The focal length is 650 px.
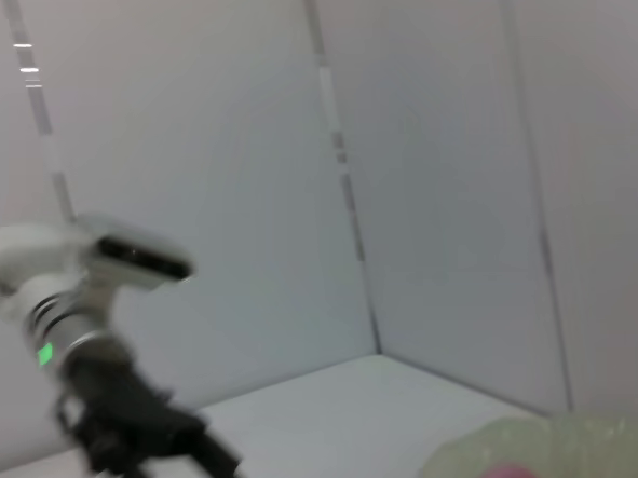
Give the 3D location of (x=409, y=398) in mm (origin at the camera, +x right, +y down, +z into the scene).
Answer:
(116, 204, 834)

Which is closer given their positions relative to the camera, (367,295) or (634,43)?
(634,43)

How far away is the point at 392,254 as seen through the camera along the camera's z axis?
969mm

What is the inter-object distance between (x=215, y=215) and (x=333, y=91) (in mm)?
266

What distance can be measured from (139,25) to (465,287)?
556mm

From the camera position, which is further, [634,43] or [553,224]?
[553,224]

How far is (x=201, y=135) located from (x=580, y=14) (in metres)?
0.537

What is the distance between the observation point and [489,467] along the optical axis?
0.507m

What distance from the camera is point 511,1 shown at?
0.645m

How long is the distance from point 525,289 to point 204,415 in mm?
460

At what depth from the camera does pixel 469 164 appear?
2.497ft

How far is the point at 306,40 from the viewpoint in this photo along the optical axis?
0.990 meters

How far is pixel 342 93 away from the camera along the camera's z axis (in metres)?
0.992

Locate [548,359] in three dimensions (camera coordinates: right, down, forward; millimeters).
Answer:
(249, 131, 710)

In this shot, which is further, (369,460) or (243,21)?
(243,21)

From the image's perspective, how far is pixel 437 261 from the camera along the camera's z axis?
86.4cm

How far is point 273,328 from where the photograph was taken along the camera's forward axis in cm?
99.7

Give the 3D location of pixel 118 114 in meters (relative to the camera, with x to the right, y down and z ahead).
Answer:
(-0.270, -0.167, 0.889)

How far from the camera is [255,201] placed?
38.35 inches

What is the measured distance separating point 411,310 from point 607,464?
16.49 inches

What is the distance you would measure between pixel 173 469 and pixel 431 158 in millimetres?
483

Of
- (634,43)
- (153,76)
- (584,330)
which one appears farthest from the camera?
(153,76)

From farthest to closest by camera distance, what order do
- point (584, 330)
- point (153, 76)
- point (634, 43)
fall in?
point (153, 76)
point (584, 330)
point (634, 43)
